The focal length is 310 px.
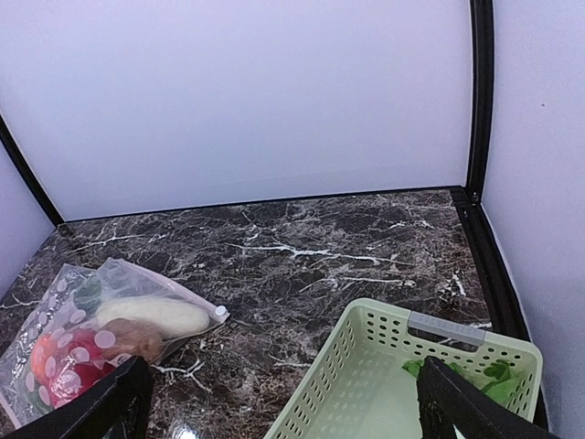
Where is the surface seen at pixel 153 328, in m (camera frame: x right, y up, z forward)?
(-0.170, -0.141, 0.368)

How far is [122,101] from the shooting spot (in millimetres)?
578

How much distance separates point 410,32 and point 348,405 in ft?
1.743

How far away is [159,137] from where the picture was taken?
2.033ft

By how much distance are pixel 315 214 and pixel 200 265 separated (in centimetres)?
22.9

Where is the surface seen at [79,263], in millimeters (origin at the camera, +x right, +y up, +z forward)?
(-494, -105, 641)

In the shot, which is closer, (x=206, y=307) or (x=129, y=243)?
(x=206, y=307)

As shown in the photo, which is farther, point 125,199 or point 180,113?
point 125,199

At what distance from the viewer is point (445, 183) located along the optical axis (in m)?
0.564

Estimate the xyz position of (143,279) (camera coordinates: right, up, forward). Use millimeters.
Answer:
(-227, -95, 465)

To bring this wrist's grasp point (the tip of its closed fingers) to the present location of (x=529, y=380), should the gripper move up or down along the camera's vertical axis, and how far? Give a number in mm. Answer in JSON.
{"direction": "down", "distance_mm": 93}

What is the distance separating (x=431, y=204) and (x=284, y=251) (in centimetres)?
27.5

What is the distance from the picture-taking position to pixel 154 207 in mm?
752

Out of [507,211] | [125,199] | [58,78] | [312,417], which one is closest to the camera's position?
[312,417]

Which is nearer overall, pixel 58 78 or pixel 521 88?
pixel 521 88

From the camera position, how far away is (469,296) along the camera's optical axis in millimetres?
362

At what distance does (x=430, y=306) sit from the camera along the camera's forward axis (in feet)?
1.216

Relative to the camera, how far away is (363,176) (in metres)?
0.592

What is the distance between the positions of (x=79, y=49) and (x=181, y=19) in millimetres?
268

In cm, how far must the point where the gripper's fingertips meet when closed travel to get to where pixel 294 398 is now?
18.6

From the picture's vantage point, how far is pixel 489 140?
46.2cm

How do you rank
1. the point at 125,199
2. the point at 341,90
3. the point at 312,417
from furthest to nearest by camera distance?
the point at 125,199 → the point at 341,90 → the point at 312,417

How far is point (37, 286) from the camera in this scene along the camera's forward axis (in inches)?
24.07

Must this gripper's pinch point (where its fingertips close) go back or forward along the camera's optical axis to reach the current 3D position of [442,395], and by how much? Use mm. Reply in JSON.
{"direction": "back", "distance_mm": 19}

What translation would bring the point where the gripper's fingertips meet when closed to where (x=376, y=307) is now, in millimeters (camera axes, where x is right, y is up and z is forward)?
(93, -37, 208)

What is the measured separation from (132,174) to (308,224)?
45.4 centimetres

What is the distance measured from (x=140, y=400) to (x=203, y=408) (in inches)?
12.15
